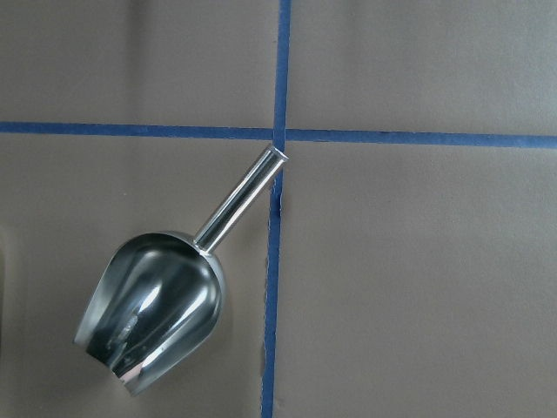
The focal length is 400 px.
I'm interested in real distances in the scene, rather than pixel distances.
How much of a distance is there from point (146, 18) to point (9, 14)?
0.425 ft

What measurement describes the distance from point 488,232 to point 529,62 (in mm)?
146

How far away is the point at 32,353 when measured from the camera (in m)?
0.358

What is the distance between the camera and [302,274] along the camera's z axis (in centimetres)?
34.4

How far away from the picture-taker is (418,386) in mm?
337

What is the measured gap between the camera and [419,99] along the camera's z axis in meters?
0.340

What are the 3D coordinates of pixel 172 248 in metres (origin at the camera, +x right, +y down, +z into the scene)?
(-0.082, 0.031, 0.307)

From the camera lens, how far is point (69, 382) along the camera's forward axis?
355mm

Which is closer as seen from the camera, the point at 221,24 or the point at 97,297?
the point at 97,297

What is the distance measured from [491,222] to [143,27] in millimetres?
344

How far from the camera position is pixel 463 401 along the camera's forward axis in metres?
0.334

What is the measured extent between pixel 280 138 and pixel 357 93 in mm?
76

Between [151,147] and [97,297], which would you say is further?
[151,147]

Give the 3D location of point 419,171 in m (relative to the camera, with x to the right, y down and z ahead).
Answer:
(0.118, -0.030, 0.340)

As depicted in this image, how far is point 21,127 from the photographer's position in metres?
0.362

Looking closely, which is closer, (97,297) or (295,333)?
(97,297)

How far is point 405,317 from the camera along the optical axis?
0.338m

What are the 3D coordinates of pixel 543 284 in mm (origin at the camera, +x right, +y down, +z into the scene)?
(218, 63, 332)

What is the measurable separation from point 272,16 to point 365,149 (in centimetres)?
14.0

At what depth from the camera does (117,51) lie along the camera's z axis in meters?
0.358
